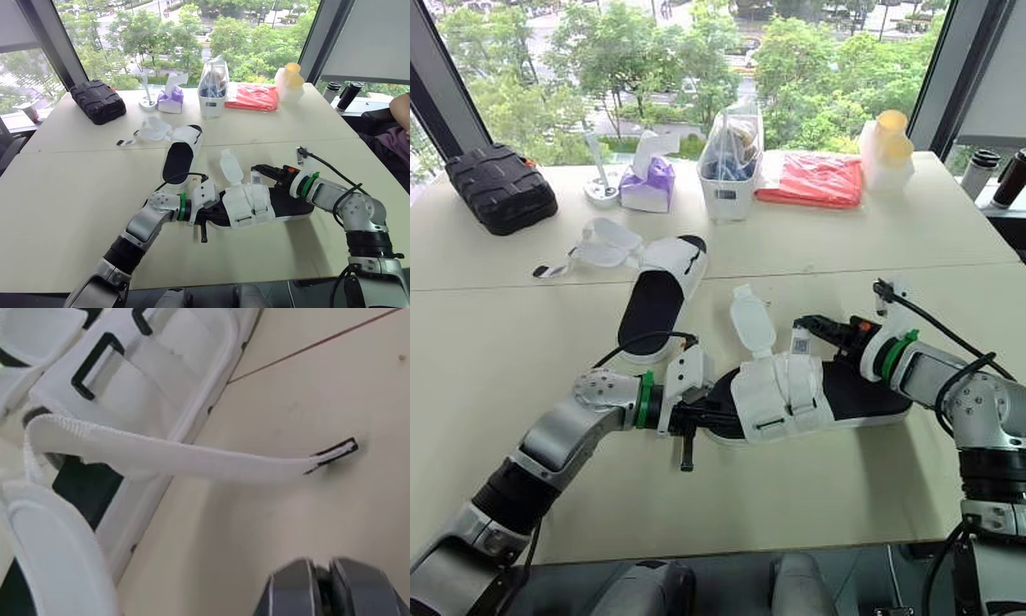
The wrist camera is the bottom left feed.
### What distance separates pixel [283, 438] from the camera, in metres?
~0.239 metres

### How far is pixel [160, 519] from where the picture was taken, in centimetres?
~28.8 centimetres

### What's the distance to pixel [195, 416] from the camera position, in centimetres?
~30.2 centimetres

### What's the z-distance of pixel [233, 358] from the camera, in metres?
~0.309 metres

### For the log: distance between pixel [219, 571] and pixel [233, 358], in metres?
~0.135 metres

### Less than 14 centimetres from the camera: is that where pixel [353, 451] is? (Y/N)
N

